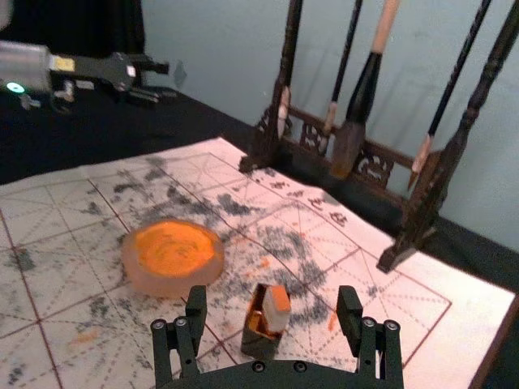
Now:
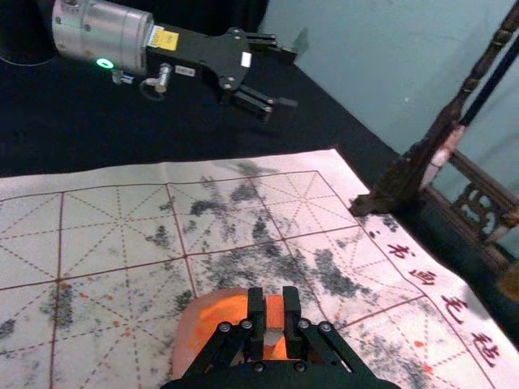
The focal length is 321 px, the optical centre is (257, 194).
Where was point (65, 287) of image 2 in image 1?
[21, 250]
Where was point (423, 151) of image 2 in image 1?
[274, 113]
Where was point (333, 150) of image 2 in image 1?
[220, 138]
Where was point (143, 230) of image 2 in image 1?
[77, 207]
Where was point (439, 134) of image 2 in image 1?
[278, 97]
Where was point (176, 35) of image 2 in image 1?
[72, 60]
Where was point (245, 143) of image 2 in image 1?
[148, 145]
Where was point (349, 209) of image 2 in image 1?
[239, 170]
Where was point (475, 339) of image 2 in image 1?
[331, 215]
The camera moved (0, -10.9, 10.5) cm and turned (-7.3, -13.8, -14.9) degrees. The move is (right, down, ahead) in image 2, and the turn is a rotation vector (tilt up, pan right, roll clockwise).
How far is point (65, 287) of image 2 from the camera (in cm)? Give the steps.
Match in image 1: (21, 250)
Lens distortion: small
Corrected for the turn = (21, 250) rotated by (7.3, 13.8, 14.9) degrees = (123, 159)
Parallax in y = 159 - 287 = -128 px
Pixels from centre = 159 - 194 = -35 px
Depth = (focal length * move down - pixels from centre * move ahead) / parallax = (321 * (-10.9) - (-35) * 10.5) / (-128) = (-3498.9 - (-367.5)) / (-128) = -3131.4 / (-128) = 24.5 cm
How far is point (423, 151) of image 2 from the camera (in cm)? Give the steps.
Match in image 1: (274, 113)
Lens distortion: small
Corrected for the turn = (274, 113) rotated by (7.3, 13.8, 14.9) degrees = (384, 81)
Parallax in y = 81 - 151 = -70 px
Pixels from centre = 81 - 194 = -113 px
Depth = (focal length * move down - pixels from centre * move ahead) / parallax = (321 * (-10.9) - (-113) * 10.5) / (-70) = (-3498.9 - (-1186.5)) / (-70) = -2312.4 / (-70) = 33.0 cm
